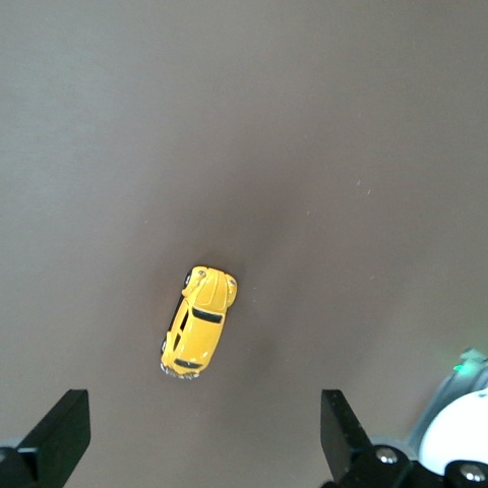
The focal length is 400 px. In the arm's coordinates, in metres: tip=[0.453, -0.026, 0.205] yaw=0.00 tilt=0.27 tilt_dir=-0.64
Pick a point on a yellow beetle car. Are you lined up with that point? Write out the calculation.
Yellow beetle car: pixel (208, 295)
Where the gripper would land: (168, 259)
Offset right in the image ~ 0.033 m
Offset up in the image ~ -0.029 m
Image right, in the arm's axes = (cos(yaw), sin(yaw)) = (cos(0.00), sin(0.00)) = (1.000, 0.000)
Image up, in the arm's axes = (-sin(yaw), cos(yaw)) = (0.000, 1.000)
Move = offset right * image right + offset up * image up = 0.033 * (1.000, 0.000) + (-0.029) * (0.000, 1.000) = (0.033, -0.029) m
New position = tip + move = (0.453, -0.026) + (0.033, -0.029) = (0.486, -0.055) m
Length of the move = sqrt(0.033**2 + (-0.029)**2) = 0.044 m
Lined up (within 0.02 m)? 0.044 >= 0.02, so no
